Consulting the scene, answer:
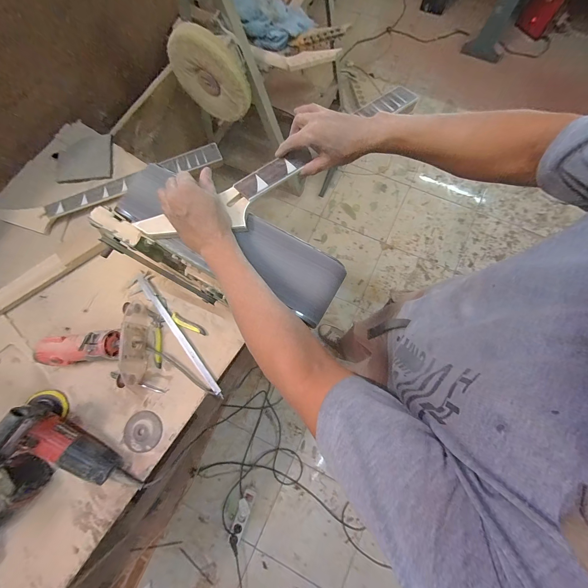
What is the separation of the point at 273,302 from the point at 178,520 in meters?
1.367

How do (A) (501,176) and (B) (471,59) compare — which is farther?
(B) (471,59)

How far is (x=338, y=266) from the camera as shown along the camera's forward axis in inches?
16.05

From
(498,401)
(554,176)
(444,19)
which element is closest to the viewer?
(498,401)

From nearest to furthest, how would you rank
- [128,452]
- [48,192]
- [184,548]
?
[128,452] < [48,192] < [184,548]

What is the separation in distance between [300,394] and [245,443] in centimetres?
114.6

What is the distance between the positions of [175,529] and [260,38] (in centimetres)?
200.4

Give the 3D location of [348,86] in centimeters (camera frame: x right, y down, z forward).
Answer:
(34.1, -128.8, 158.5)

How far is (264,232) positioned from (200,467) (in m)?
1.252

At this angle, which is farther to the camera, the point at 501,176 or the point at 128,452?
the point at 128,452

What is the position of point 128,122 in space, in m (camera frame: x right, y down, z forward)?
(-0.570, -0.591, 0.883)

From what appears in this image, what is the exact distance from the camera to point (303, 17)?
920 mm

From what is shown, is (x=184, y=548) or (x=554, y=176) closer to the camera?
(x=554, y=176)

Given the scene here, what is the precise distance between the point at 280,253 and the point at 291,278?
0.147 ft

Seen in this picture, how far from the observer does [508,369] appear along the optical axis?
194mm

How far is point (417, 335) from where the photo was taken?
0.408m

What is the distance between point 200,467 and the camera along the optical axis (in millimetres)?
1193

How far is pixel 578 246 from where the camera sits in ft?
0.662

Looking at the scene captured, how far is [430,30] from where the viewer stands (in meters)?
1.668

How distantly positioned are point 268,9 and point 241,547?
2.115m

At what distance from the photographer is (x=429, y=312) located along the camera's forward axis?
417 mm

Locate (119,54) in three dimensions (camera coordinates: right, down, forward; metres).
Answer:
(-0.596, -0.817, 0.874)

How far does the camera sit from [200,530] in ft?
3.722
